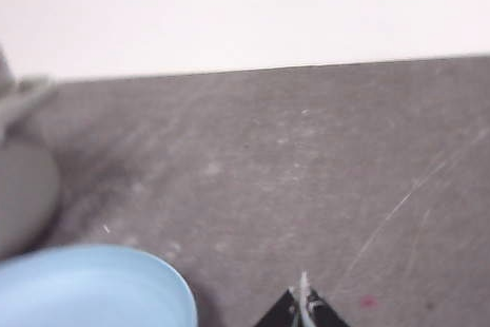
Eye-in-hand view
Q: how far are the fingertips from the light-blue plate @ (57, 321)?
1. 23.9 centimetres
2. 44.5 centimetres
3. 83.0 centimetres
1
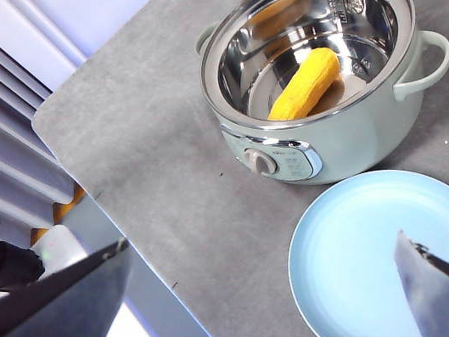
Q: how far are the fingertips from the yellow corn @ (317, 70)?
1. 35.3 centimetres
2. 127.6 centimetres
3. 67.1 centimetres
1
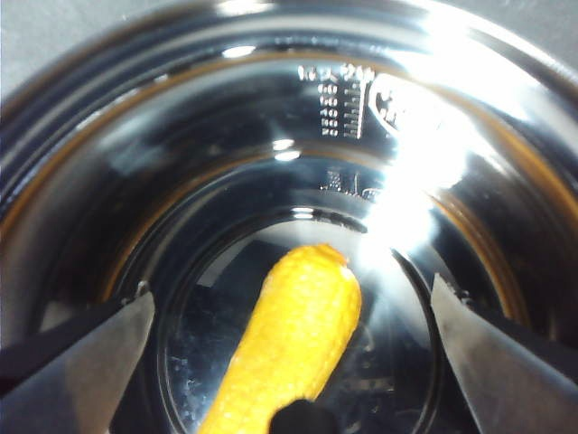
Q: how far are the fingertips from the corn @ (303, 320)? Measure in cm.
2.1 centimetres
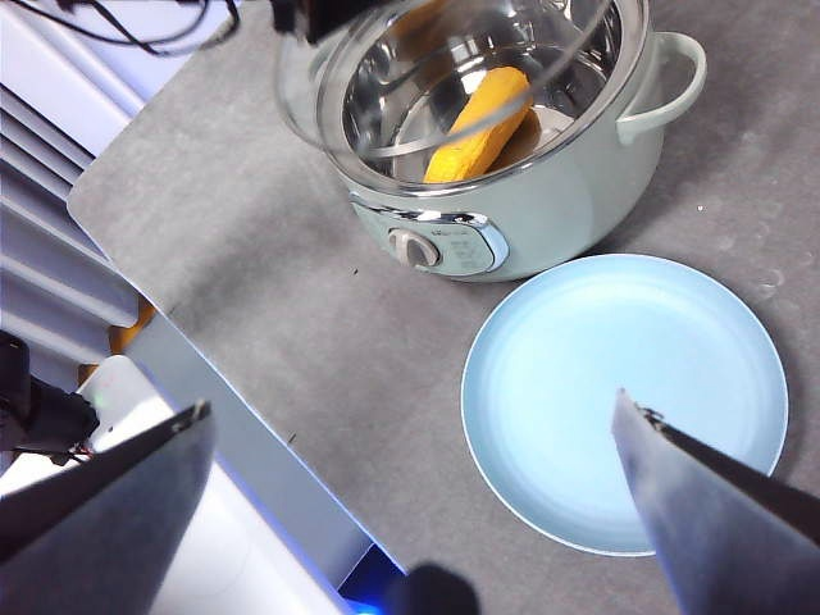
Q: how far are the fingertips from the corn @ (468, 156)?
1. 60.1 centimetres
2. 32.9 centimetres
2
